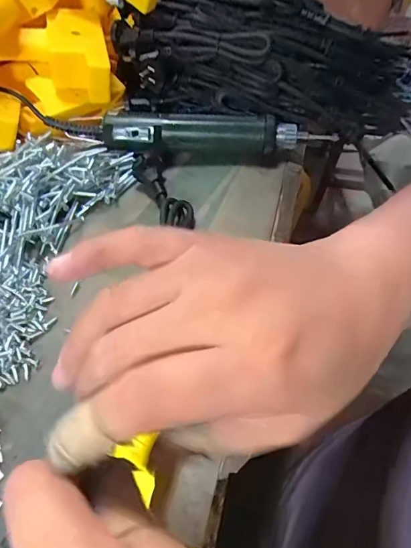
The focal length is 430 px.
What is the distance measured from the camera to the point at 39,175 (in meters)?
0.437

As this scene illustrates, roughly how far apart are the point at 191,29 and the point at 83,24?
15.1 centimetres

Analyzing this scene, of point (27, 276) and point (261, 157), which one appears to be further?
point (261, 157)

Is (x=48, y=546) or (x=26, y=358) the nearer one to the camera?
(x=48, y=546)

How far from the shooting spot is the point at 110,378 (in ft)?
0.455

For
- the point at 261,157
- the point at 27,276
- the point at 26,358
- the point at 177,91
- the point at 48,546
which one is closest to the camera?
the point at 48,546

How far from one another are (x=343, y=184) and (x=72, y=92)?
144.7cm

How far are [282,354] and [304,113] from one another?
479 millimetres

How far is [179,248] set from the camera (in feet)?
0.548

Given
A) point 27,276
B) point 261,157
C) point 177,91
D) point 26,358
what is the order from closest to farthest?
point 26,358
point 27,276
point 261,157
point 177,91

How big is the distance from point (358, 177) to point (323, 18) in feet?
4.129

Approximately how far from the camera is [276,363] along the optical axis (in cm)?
13.4

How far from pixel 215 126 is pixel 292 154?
93 mm

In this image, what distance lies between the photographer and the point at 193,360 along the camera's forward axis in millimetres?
134

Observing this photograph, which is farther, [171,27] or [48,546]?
[171,27]

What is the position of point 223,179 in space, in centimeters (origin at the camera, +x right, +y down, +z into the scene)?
(2.1, -10.8, 49.1)

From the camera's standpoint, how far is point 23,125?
1.668 ft

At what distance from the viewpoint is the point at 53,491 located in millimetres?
133

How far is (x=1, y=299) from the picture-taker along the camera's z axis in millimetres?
366

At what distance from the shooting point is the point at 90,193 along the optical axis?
1.459ft

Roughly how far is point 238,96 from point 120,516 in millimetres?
491

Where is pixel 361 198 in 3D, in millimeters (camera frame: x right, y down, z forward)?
(675, -325, 1850)

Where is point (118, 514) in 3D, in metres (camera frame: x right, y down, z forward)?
(-0.029, 0.080, 0.144)
